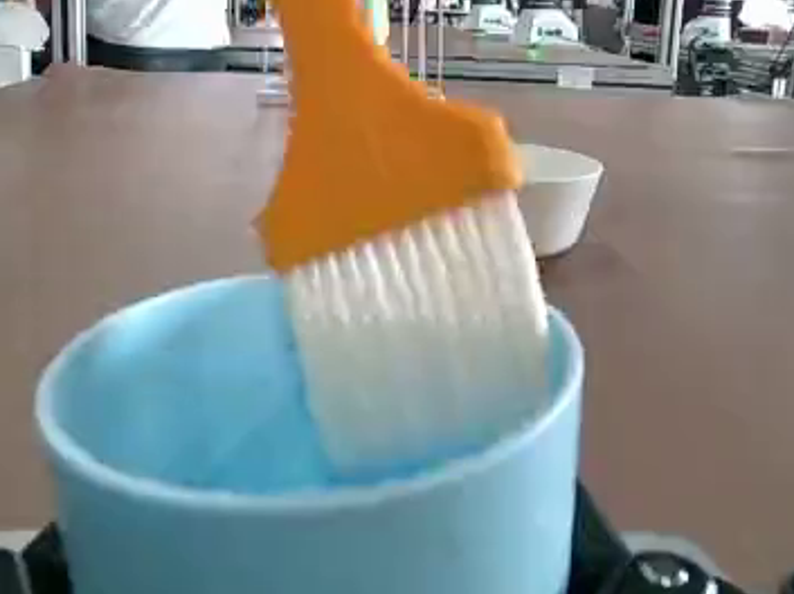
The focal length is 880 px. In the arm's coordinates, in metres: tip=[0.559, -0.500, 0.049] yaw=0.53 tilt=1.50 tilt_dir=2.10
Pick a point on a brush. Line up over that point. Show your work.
Brush: pixel (361, 118)
Where the gripper would land: (349, 466)
Error right in the picture ≈ 0.002 m
Error up in the picture ≈ -0.027 m (as if seen from straight overhead; perspective puts the point's pixel above the landing spot)
Picture right, in the arm's axes = (cos(yaw), sin(yaw)) = (cos(0.53), sin(0.53)) = (0.863, 0.506)
Picture up, in the arm's axes = (-sin(yaw), cos(yaw)) = (-0.506, 0.863)
Move = error right · picture right + error up · picture up = 0.002 · (0.863, 0.506) + (-0.027) · (-0.506, 0.863) = (0.015, -0.022) m
Target = tip + move = (0.559, -0.500) + (0.015, -0.022) = (0.574, -0.522) m
Length of the move = √(0.015² + (-0.022)²) = 0.027 m
Already lined up (within 0.02 m)? 0.027 ≥ 0.02, so no
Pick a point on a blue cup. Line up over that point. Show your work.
Blue cup: pixel (327, 588)
Where the gripper would land: (349, 466)
Error right in the picture ≈ 0.001 m
Error up in the picture ≈ -0.067 m
Picture right, in the arm's axes = (cos(yaw), sin(yaw)) = (cos(0.53), sin(0.53)) = (0.863, 0.506)
Picture up, in the arm's axes = (-sin(yaw), cos(yaw)) = (-0.506, 0.863)
Move = error right · picture right + error up · picture up = 0.001 · (0.863, 0.506) + (-0.067) · (-0.506, 0.863) = (0.035, -0.057) m
Target = tip + move = (0.559, -0.500) + (0.035, -0.057) = (0.594, -0.557) m
Length of the move = √(0.035² + (-0.057)²) = 0.067 m
Already lined up (within 0.02 m)? 0.067 ≥ 0.02, so no
